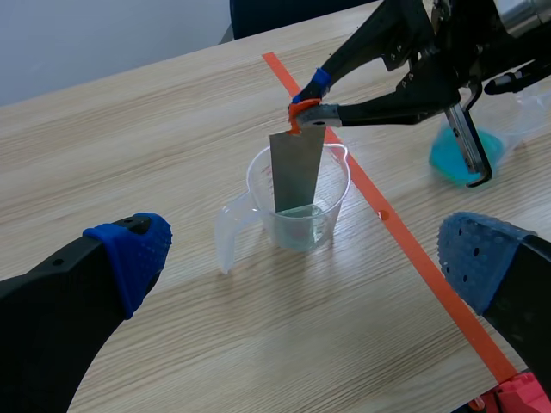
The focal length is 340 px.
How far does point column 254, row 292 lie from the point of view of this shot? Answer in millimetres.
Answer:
approximately 338 mm
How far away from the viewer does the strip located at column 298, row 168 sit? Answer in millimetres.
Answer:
approximately 287 mm
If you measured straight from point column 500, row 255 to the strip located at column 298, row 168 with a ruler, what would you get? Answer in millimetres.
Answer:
approximately 214 mm
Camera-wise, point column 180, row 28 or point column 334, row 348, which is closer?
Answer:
point column 334, row 348
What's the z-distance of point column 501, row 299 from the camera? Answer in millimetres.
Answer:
approximately 84 mm
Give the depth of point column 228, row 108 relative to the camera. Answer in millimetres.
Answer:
approximately 487 mm
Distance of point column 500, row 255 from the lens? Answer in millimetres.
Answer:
approximately 82 mm
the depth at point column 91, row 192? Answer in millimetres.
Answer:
approximately 414 mm
